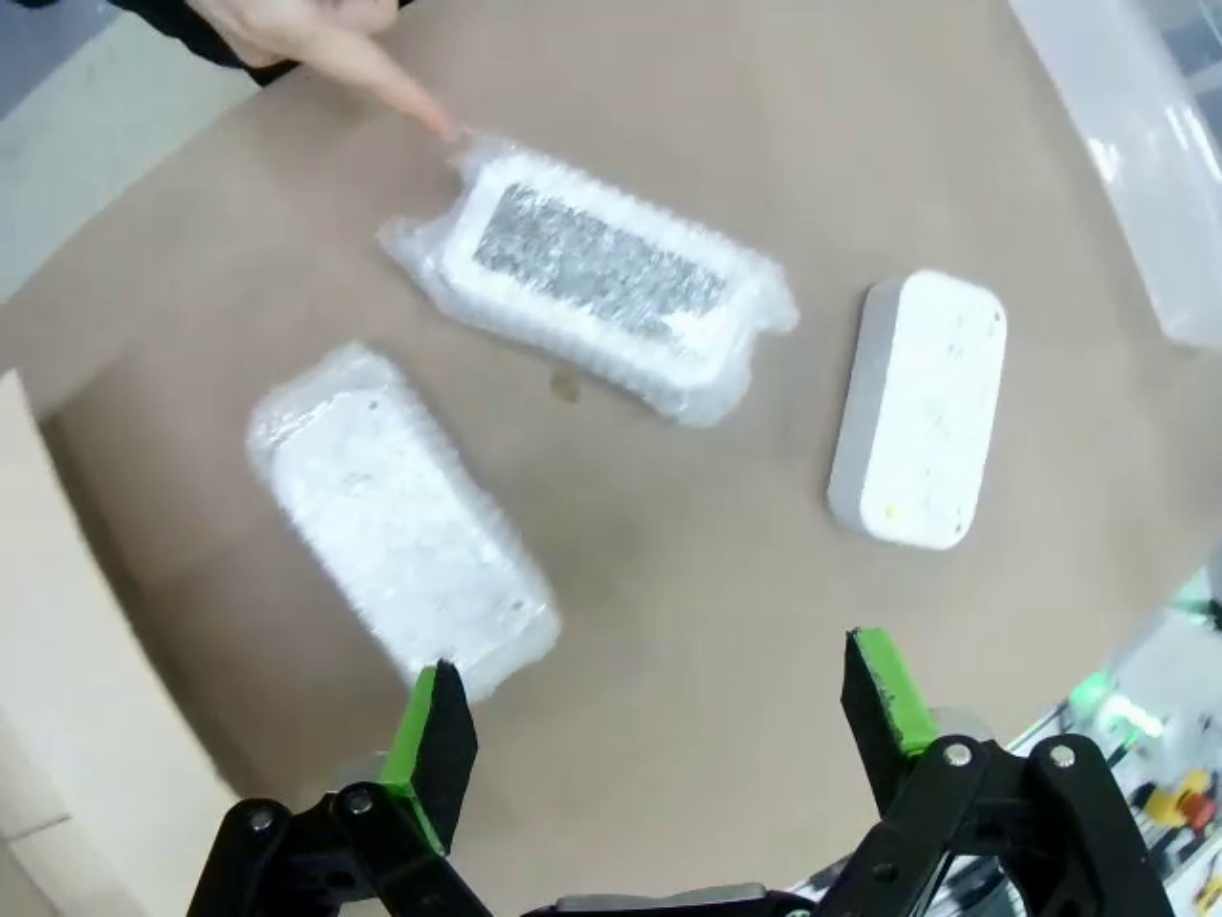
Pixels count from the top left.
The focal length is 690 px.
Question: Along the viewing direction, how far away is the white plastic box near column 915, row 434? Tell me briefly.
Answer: That's 12.6 inches.

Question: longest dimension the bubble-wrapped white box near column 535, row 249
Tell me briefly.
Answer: It's about 6.0 inches long.

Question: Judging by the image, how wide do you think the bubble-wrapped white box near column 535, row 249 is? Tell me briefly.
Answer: Roughly 3.1 inches.

